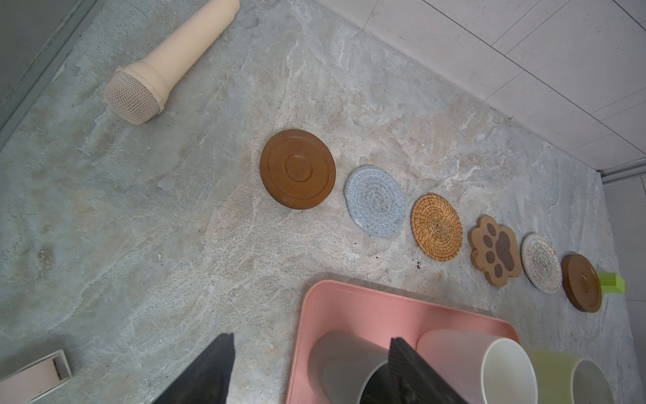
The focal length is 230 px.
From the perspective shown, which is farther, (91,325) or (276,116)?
(276,116)

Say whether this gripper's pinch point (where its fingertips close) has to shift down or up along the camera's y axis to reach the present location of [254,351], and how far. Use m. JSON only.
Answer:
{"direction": "down", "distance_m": 0.095}

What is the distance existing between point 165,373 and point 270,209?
191 mm

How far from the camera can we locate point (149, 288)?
0.772 ft

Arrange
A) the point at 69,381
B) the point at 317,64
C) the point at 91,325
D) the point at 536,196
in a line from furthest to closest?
the point at 536,196
the point at 317,64
the point at 91,325
the point at 69,381

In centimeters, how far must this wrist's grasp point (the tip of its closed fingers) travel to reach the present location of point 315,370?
18.8

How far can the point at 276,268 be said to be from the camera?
0.922ft

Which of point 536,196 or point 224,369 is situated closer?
point 224,369

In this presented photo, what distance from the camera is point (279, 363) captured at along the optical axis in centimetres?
25.7

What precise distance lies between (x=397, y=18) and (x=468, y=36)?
0.459ft

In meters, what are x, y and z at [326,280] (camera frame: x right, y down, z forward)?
(0.015, 0.080, 0.281)

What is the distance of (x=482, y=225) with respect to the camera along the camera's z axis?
40.7 centimetres

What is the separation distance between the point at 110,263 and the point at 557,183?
0.838 meters

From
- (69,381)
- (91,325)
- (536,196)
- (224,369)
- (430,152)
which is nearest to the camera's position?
(224,369)

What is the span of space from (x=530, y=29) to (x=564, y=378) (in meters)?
0.512

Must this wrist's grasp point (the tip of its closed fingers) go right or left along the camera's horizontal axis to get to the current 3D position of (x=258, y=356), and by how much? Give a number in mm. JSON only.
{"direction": "left", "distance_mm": 62}

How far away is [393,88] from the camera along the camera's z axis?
0.425m

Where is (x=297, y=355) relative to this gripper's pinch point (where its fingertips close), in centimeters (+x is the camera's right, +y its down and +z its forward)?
(-1.9, 10.4, 16.6)

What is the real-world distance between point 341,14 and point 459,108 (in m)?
0.299

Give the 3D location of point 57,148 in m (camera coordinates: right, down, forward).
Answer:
(-0.270, -0.063, 0.238)

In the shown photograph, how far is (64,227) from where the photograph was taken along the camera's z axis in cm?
22.5

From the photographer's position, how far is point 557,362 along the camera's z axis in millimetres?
258

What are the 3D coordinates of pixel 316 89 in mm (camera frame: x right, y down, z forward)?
(3, -184, 365)

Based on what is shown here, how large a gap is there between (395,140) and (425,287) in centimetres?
23.1

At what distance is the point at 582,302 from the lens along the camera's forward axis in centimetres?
43.8

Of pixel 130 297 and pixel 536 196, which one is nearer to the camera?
pixel 130 297

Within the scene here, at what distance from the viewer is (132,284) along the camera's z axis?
231mm
